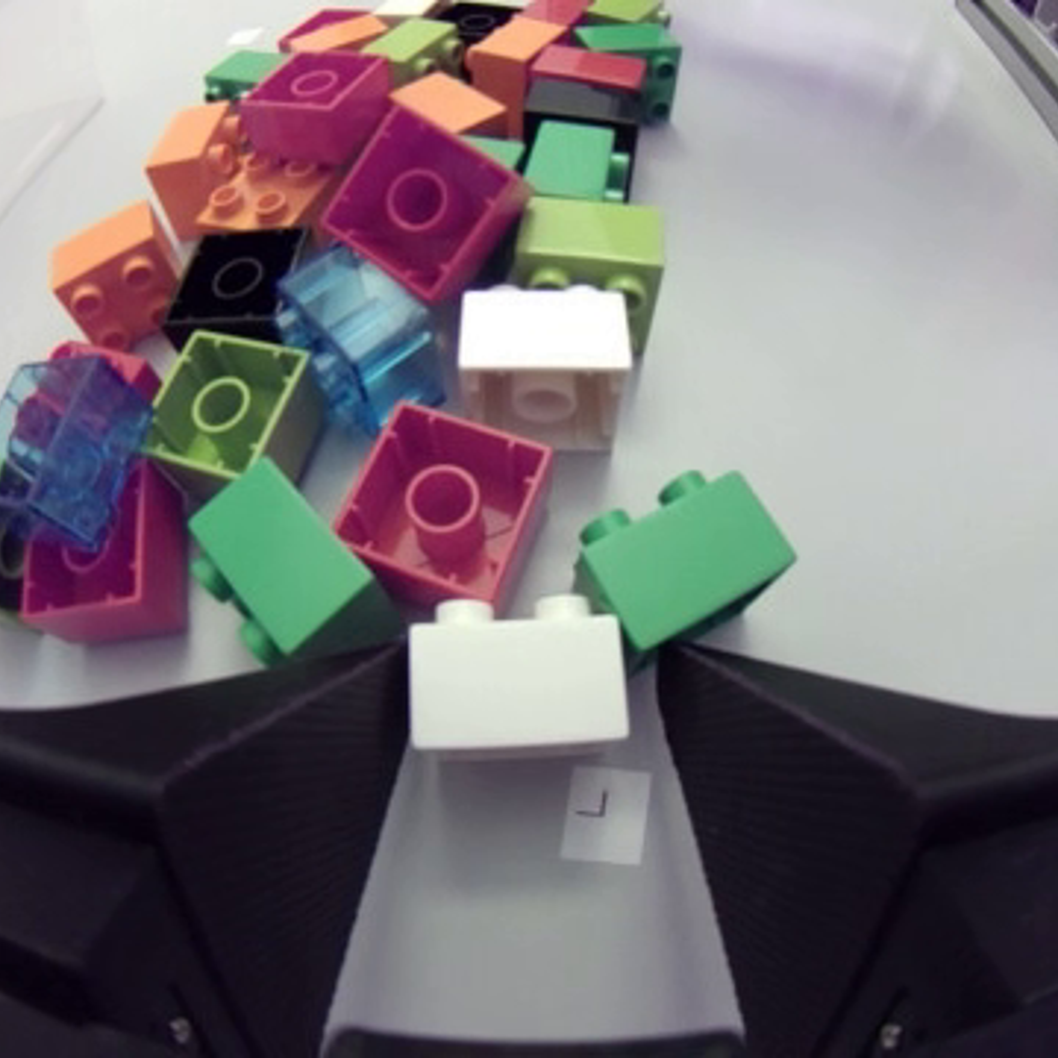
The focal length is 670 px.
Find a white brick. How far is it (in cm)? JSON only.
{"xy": [515, 674], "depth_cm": 9.5}
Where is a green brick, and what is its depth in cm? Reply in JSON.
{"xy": [683, 559], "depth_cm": 10.3}
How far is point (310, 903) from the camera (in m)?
0.06
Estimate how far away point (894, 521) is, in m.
0.14
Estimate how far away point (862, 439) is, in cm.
15.0
